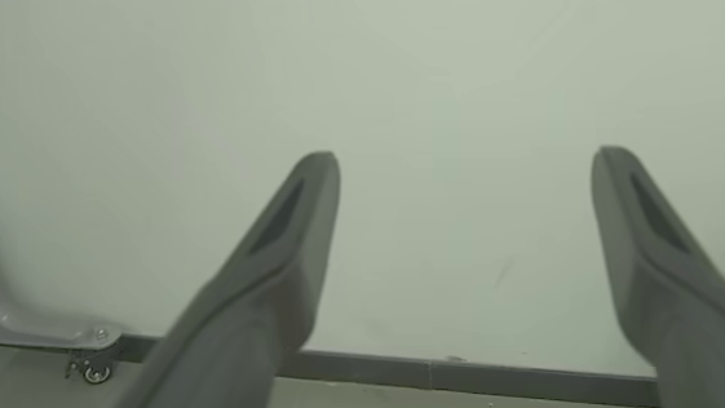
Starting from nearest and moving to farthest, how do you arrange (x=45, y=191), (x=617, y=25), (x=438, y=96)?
1. (x=617, y=25)
2. (x=438, y=96)
3. (x=45, y=191)

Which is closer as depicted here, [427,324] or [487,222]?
[487,222]

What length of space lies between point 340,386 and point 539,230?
1.212 ft

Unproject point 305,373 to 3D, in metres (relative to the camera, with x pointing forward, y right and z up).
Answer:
(0.928, -0.078, -0.240)

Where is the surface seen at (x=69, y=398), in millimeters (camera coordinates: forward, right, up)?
(944, -406, -271)

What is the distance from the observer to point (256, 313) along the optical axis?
8.7 cm

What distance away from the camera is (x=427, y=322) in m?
0.832

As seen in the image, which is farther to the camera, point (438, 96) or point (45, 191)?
point (45, 191)

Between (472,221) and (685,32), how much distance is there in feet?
0.997

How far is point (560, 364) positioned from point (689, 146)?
1.075ft

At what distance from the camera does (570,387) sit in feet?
2.667

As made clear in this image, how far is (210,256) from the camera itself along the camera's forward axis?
889mm

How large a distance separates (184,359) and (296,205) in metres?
0.031

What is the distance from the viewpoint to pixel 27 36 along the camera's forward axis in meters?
0.825

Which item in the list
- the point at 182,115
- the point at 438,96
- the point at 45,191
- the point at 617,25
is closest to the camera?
the point at 617,25

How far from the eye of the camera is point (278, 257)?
0.304ft

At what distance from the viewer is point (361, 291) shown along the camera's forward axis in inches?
33.09

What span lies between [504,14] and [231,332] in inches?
23.76

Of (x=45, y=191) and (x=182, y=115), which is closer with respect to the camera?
(x=182, y=115)

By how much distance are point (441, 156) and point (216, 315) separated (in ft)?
2.130

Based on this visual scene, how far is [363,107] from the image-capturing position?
0.724 m

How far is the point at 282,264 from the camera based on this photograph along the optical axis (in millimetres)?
92

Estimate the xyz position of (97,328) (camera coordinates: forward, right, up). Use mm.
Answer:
(981, -381, -181)
